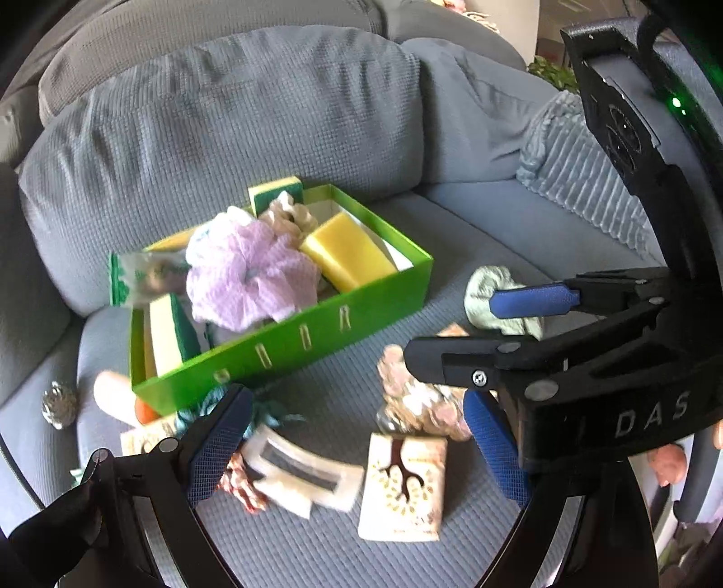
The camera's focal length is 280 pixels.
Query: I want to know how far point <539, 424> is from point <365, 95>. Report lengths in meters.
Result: 0.435 meters
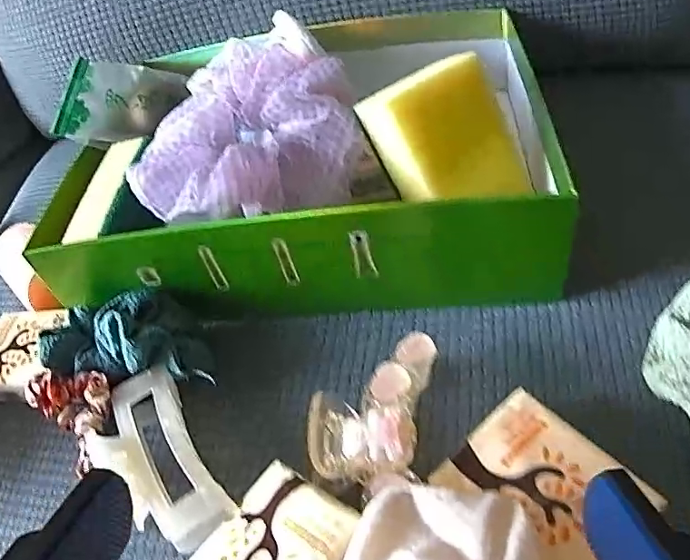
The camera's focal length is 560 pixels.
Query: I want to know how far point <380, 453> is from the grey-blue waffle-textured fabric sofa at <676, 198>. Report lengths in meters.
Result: 0.242 meters
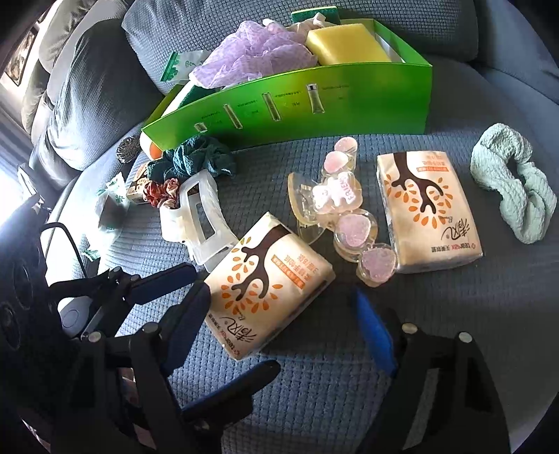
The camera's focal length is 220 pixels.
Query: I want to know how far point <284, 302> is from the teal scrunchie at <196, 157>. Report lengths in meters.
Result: 0.133 meters
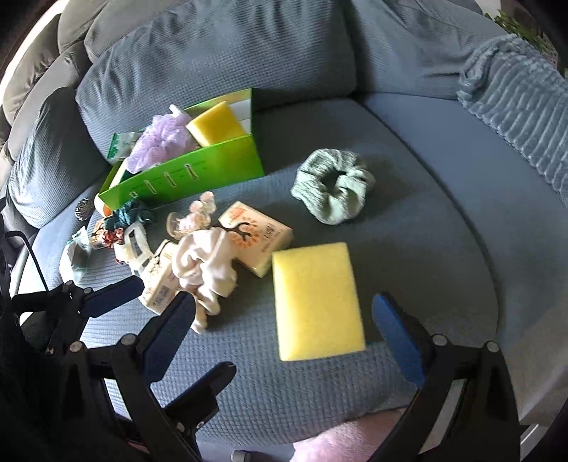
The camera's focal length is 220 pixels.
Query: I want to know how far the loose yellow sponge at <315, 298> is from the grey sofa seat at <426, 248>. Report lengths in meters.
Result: 0.138 meters
